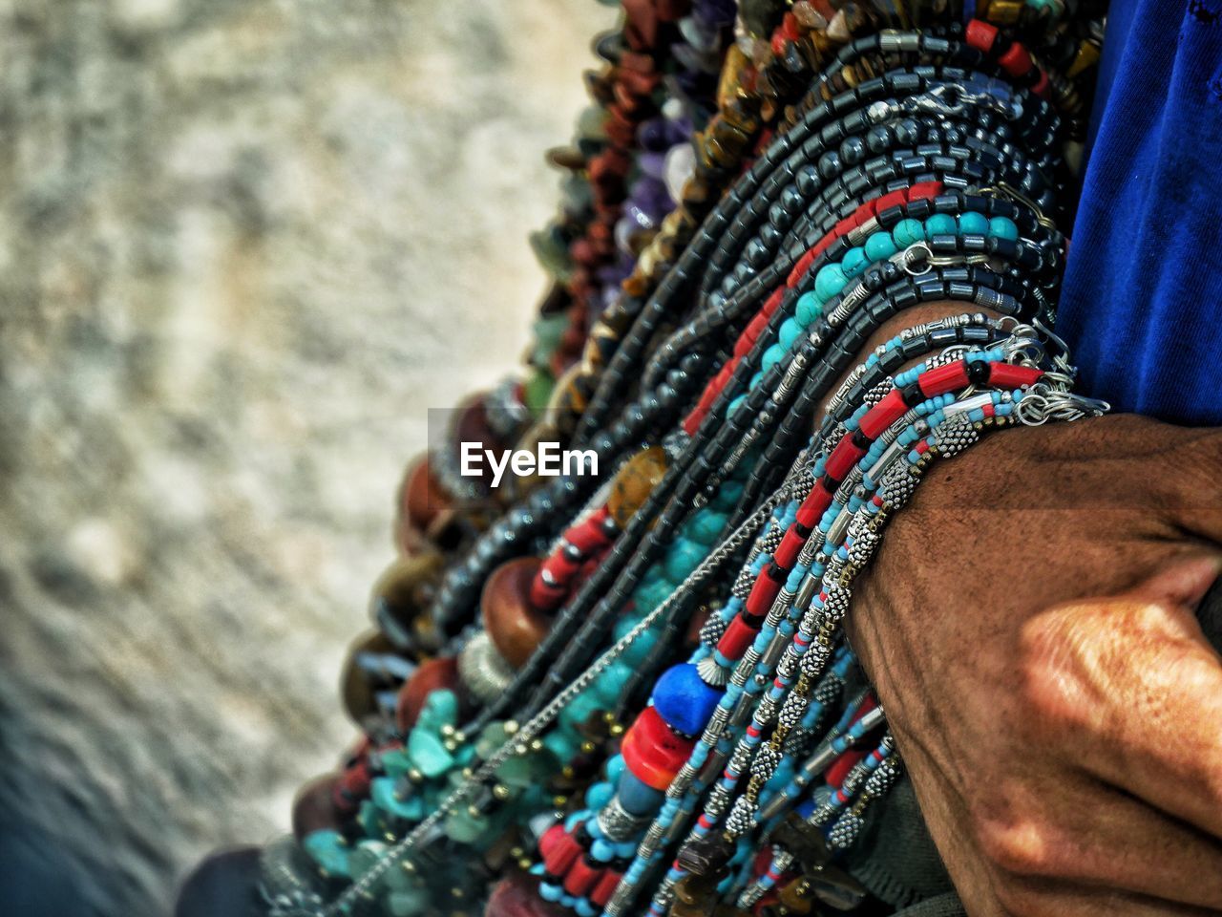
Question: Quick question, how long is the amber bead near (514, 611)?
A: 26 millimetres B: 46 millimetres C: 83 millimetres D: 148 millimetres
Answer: A

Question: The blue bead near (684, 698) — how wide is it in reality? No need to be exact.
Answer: 14 millimetres

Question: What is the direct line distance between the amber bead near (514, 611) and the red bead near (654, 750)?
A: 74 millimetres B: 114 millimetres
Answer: A

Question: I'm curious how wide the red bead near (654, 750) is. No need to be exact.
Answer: 17 millimetres

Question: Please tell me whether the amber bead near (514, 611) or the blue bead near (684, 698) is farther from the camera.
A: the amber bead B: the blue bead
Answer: A

